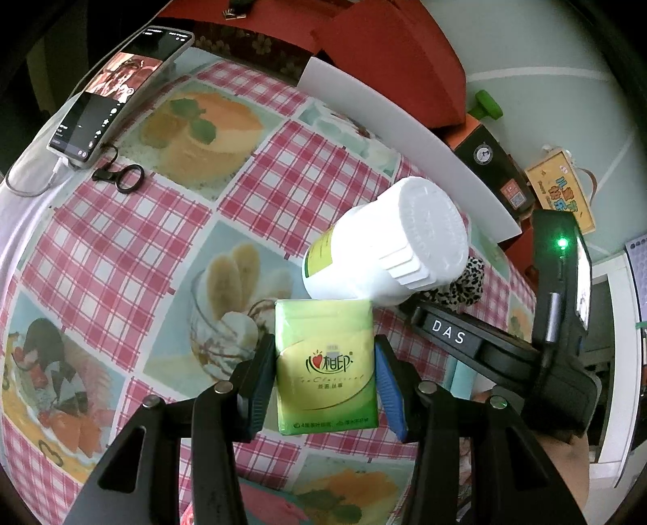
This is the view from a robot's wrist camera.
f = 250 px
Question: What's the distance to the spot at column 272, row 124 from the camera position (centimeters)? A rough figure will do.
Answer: 19 cm

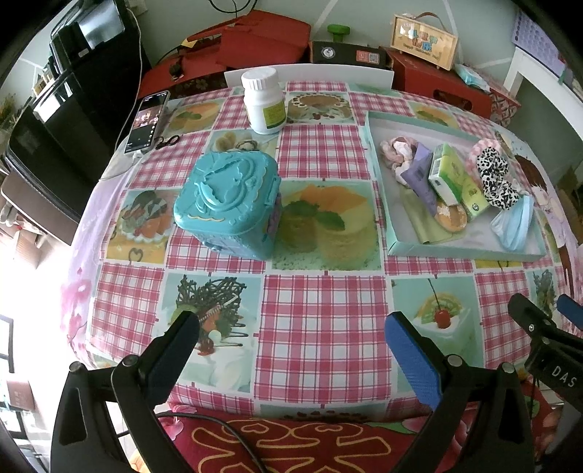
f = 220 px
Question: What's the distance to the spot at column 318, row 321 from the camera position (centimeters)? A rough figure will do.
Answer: 20 cm

